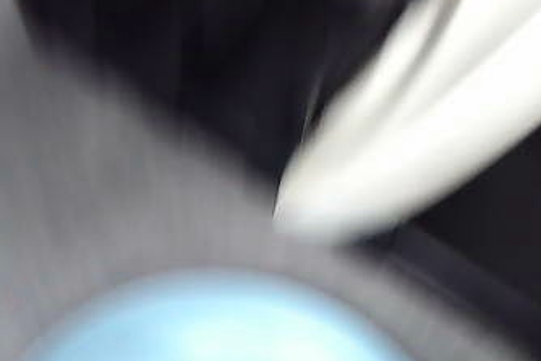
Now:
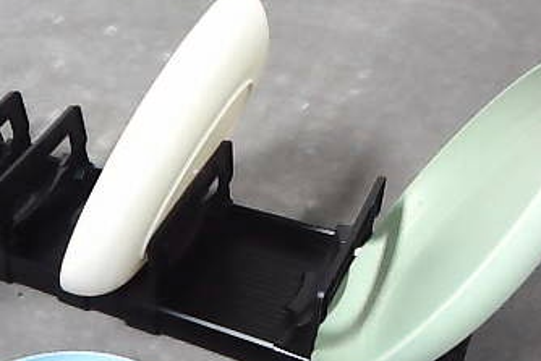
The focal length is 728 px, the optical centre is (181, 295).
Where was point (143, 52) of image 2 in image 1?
out of view
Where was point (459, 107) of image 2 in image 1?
out of view
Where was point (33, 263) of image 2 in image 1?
[220, 128]
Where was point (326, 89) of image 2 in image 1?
out of view
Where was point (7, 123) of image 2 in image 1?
out of view
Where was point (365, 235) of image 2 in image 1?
out of view
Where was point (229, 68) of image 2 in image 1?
out of view
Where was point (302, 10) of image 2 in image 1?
out of view
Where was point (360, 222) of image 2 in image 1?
out of view
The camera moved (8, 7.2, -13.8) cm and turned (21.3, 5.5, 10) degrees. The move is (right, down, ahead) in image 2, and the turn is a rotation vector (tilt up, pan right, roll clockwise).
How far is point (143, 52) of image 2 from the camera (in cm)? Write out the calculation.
In image 1: out of view, so can't triangulate
Estimated depth ≈ 68.1 cm
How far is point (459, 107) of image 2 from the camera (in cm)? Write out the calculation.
In image 1: out of view, so can't triangulate
Estimated depth ≈ 57.6 cm
